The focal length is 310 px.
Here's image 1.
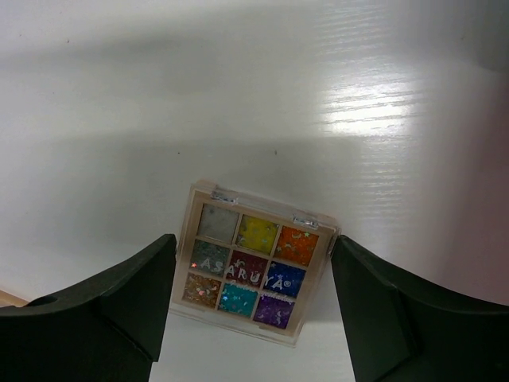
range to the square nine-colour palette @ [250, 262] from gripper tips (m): 0.01
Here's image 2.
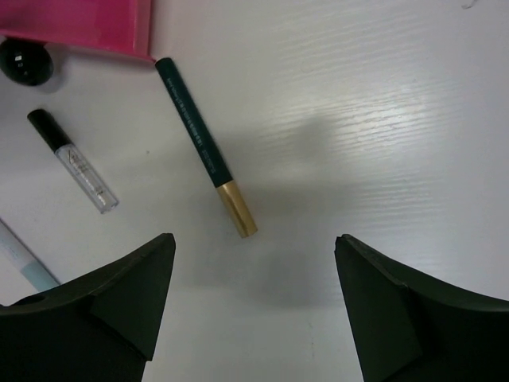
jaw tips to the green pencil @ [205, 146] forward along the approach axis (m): 0.08
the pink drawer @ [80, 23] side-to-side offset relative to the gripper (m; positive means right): -0.12
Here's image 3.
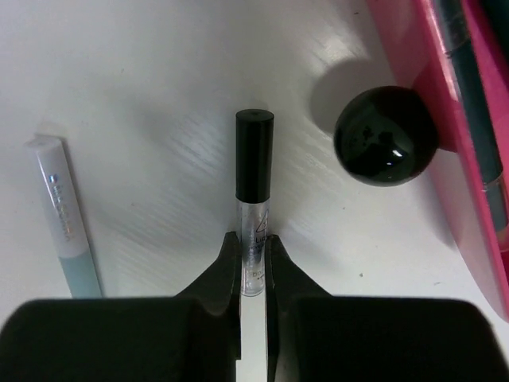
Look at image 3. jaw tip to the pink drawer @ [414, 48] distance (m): 0.10
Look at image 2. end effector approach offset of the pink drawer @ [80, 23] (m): 0.15
